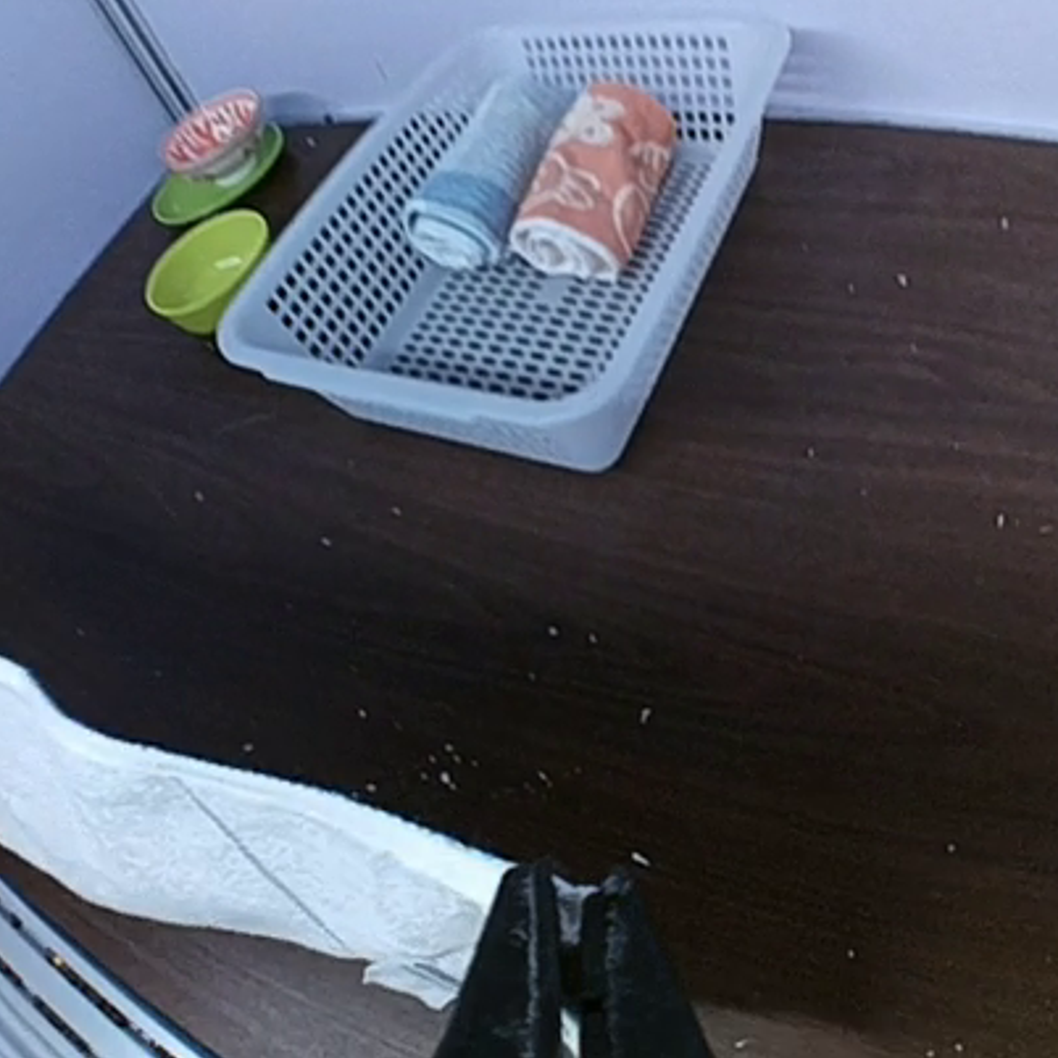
Going by the picture alone, is the white perforated basket at (506, 359) up or down from the towel at (593, 188)? One word.

down

If someone dragged the cloth at (151, 832) to the towel at (593, 188), would that drag bring the object closer to the camera or farther from it?

farther

Toward which side of the frame must the towel at (593, 188) be moved to get to the green bowl at (209, 261)? Say left or right.

left

For horizontal centring in the photo, must the cloth at (151, 832) travel left or right?

right

Ignoring left and right, is the green bowl at (209, 261) up or down from the cloth at (151, 832) in the picture?

up

